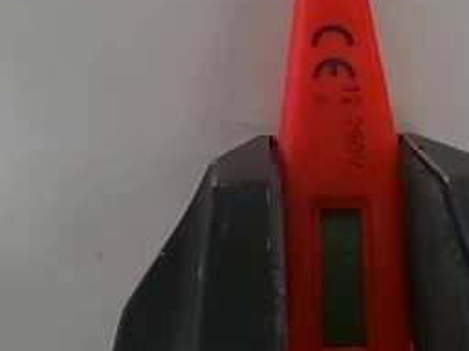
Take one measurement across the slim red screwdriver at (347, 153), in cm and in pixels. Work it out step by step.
Actual size ≈ 1.5 cm
Edge pixels: (279, 155), (396, 153)
Apparent size = √((396 − 279)² + (155 − 153)²) = 117 px
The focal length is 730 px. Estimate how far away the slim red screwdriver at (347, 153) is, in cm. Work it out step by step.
Distance = focal length × actual size / apparent size = 730 × 1.5 / 117 = 9.4 cm
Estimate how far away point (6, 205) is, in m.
0.102
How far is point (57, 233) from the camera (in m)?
0.101
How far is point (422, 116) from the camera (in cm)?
10.2
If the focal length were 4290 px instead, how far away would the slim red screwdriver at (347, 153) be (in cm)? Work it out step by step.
Distance = focal length × actual size / apparent size = 4290 × 1.5 / 117 = 55.0 cm
